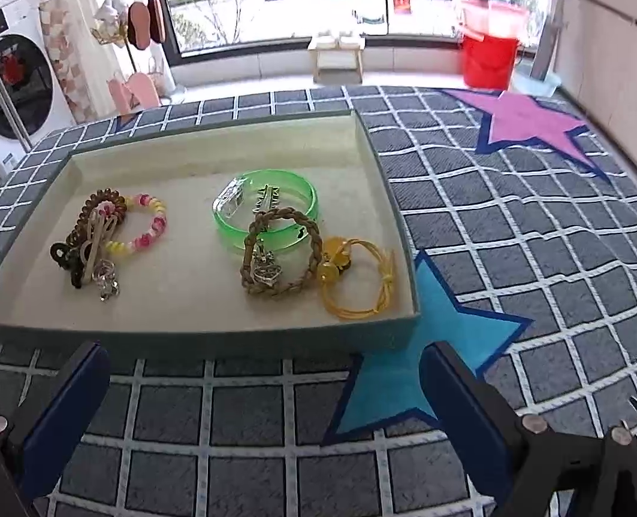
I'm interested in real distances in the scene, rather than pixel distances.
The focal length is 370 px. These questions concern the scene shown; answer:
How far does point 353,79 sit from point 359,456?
1852 mm

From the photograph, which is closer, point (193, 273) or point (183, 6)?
point (193, 273)

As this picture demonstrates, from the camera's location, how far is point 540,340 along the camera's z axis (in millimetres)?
192

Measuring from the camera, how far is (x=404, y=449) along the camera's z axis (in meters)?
0.16

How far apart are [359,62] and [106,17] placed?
1.27 meters

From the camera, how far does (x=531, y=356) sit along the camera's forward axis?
0.610 ft

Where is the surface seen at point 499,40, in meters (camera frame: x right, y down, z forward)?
(0.910, -1.004, 1.384)

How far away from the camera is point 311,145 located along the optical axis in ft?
1.04

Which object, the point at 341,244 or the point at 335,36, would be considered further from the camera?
the point at 335,36

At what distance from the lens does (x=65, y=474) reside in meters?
0.14

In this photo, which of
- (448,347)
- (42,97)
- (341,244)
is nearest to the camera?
(448,347)

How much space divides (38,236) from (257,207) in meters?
0.20

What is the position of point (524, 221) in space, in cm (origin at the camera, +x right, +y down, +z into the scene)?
(16.1, -2.6, 25.4)

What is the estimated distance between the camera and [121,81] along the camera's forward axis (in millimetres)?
1471

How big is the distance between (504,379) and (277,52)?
1982mm

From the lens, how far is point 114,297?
220 mm

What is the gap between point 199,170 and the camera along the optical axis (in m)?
0.31

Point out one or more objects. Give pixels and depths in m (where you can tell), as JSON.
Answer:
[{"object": "braided rope bracelet", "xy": [283, 258]}, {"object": "silver clip", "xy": [268, 195], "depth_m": 0.270}, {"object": "yellow cord tie", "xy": [358, 282]}, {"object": "small silver charm", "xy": [106, 282], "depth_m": 0.221}]
